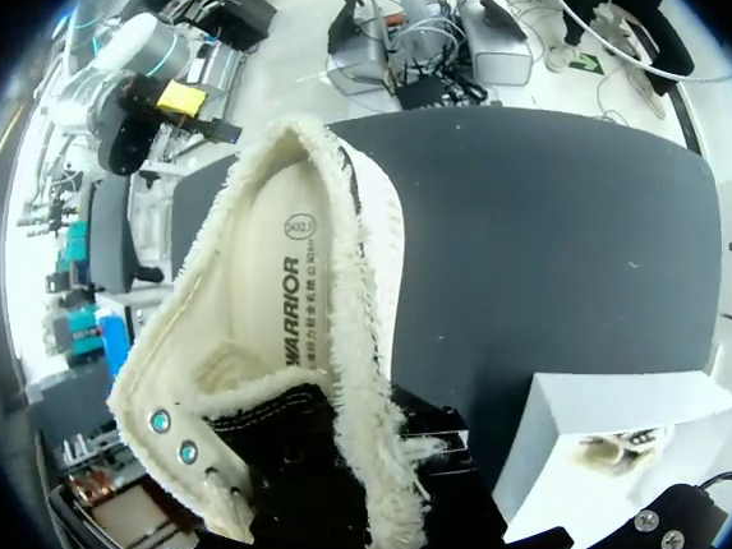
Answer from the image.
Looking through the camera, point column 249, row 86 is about 139.4 cm away.
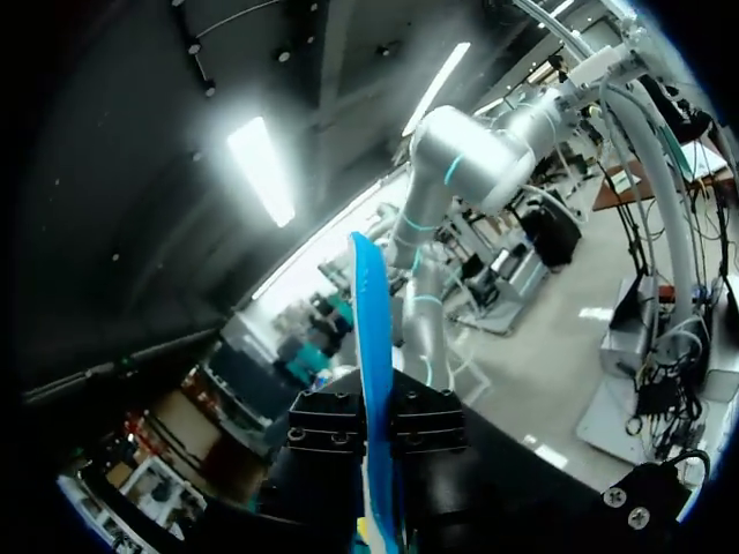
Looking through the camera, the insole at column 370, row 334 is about 8.8 cm away.
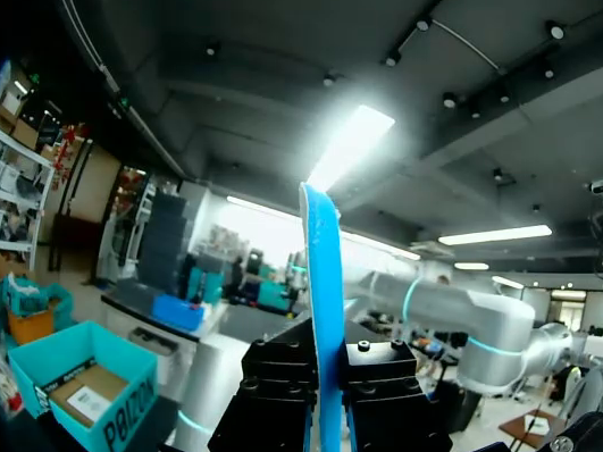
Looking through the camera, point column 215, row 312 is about 183.1 cm away.
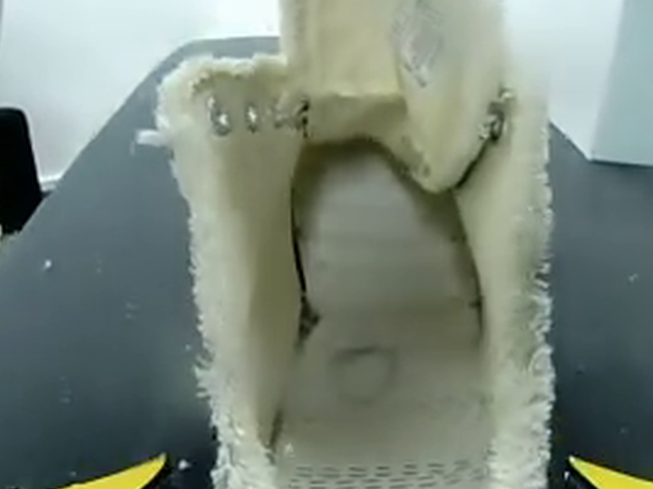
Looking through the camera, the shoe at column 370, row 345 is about 17.0 cm away.
